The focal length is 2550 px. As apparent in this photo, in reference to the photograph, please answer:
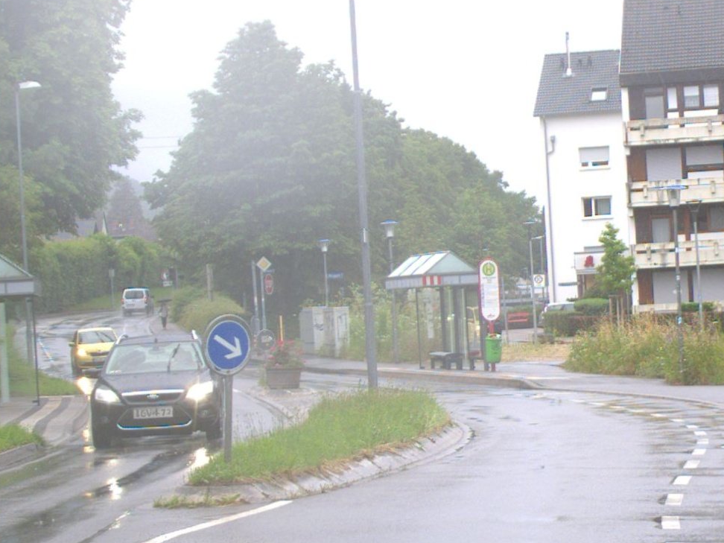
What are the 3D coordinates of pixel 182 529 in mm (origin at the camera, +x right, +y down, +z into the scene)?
(-1326, 1900, 18907)

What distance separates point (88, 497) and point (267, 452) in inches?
71.7

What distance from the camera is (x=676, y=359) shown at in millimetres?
56913

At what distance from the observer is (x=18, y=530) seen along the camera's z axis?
2120 centimetres

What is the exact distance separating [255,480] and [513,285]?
4454cm

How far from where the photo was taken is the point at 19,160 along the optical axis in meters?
78.2

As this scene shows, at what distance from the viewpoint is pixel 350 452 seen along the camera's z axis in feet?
77.7

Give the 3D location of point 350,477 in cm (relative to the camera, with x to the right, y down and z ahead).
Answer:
(-10, 185, 2301)

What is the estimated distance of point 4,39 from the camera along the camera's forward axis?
7730cm

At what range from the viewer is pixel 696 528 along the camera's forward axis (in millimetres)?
18323

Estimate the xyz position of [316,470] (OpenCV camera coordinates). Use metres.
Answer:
(-0.39, 1.70, 22.00)

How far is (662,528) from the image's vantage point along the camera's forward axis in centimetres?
1811

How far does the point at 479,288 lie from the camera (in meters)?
70.3

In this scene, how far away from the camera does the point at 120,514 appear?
70.2 ft

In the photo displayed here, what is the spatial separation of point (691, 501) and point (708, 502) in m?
0.20
